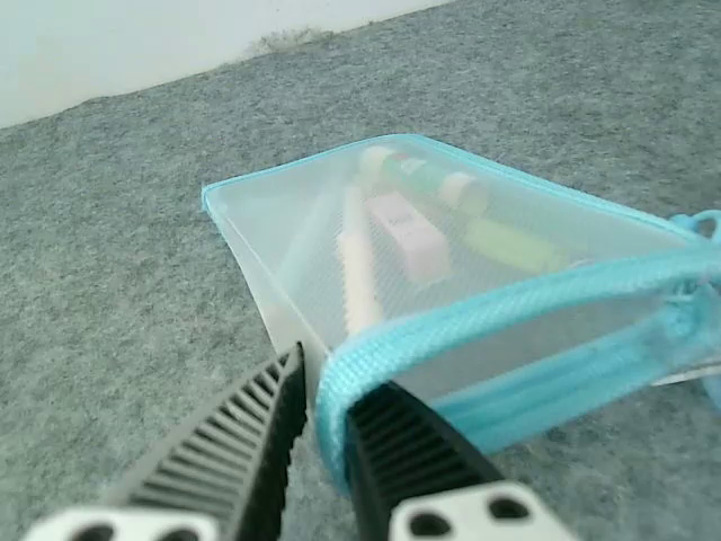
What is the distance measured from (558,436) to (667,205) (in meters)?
0.136

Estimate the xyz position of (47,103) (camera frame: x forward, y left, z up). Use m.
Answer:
(0.398, 0.242, 0.132)

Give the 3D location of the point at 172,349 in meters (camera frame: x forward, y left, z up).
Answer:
(0.236, 0.086, -0.036)

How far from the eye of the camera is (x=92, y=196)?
1.062 ft

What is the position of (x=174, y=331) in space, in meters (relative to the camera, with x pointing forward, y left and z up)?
(0.243, 0.088, -0.029)

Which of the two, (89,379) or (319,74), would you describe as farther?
(319,74)

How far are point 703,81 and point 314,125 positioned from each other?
242 millimetres

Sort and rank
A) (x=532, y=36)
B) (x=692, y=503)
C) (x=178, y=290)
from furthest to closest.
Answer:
(x=532, y=36), (x=178, y=290), (x=692, y=503)

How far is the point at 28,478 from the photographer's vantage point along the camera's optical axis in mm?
204

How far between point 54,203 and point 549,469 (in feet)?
1.043

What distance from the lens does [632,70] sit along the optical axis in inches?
12.92

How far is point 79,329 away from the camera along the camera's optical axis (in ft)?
0.829

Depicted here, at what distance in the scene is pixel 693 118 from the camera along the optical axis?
288 millimetres

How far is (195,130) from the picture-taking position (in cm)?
35.8

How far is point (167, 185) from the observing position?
32.1cm

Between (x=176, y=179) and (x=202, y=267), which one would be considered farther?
(x=176, y=179)

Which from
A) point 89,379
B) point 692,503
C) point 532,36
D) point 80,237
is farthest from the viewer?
point 532,36

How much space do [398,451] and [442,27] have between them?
1.283 ft

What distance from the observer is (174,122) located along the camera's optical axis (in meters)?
0.369

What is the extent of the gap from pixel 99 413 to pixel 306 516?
0.344 ft

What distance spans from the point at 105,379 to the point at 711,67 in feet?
1.277

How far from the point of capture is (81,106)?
1.324 ft

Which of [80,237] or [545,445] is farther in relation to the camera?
[80,237]
